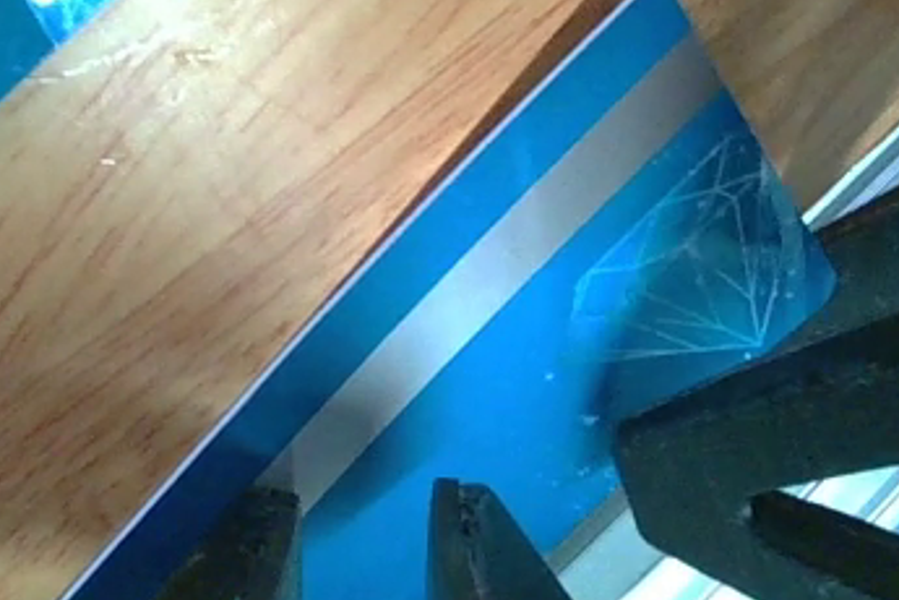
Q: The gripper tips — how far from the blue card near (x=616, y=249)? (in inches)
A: 1.5
